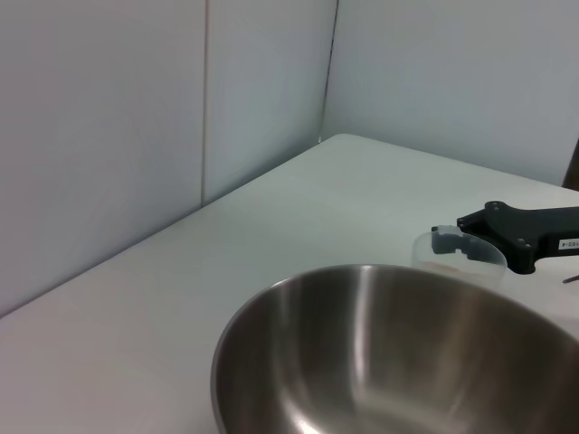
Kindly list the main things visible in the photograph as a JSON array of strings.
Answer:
["metal bowl-like vessel", "translucent container", "black mechanical gripper or arm", "pale tabletop", "light-grey panels"]
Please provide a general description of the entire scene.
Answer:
A shiny metal bowl-like vessel fills much of the foreground on a pale tabletop. Behind it, towards the right, a black mechanical gripper or arm reaches to a small translucent container. Plain light-grey panels stand along the back of the surface.
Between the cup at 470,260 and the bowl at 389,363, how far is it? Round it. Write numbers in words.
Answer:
twelve centimetres
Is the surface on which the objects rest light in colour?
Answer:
Yes, it is light.
